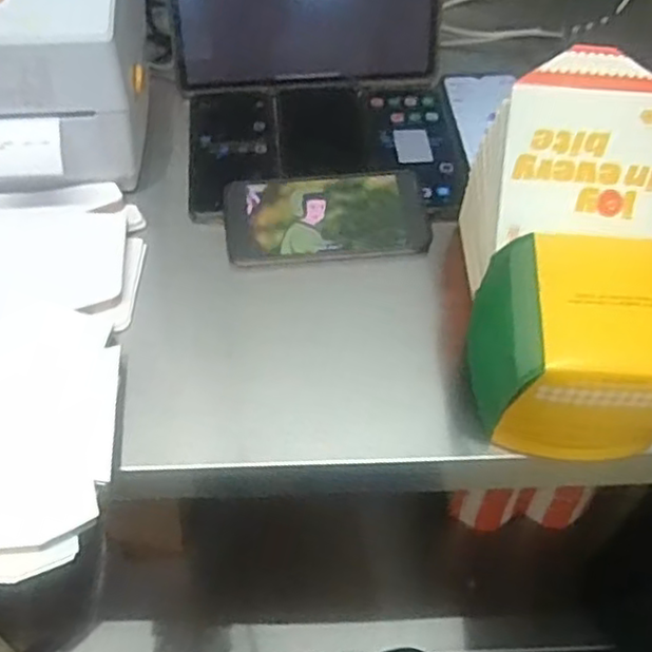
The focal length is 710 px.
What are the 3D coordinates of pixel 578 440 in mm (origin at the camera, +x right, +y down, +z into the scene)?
(163, 75, 468)

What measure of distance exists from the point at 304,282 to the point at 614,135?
9.55 inches

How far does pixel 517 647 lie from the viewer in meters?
1.012

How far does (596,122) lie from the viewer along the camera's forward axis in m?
0.469

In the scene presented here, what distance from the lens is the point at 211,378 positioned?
1.926 feet

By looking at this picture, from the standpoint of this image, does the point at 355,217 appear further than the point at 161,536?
No

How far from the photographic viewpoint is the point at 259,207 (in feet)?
1.910

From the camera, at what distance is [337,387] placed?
1.956 ft

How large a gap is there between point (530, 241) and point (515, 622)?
0.771m

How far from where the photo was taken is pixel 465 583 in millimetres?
1079

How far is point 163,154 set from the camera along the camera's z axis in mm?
703

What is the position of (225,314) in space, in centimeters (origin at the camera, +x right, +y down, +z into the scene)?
(-8.4, -0.9, 58.5)

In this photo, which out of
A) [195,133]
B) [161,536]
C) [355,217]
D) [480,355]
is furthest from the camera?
[161,536]

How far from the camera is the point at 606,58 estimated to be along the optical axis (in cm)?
47.1

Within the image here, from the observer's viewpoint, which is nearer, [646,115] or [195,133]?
[646,115]

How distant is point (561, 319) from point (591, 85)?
0.163m

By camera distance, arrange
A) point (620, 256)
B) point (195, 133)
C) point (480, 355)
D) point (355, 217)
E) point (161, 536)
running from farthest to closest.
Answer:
1. point (161, 536)
2. point (195, 133)
3. point (355, 217)
4. point (480, 355)
5. point (620, 256)

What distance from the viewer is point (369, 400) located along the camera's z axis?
59.3 centimetres

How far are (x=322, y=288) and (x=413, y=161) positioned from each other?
0.484ft

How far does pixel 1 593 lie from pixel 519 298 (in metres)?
0.866

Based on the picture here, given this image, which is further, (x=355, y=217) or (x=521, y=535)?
(x=521, y=535)

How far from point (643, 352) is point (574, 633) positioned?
0.806 m

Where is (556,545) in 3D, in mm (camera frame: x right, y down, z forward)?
(341, 327, 1055)
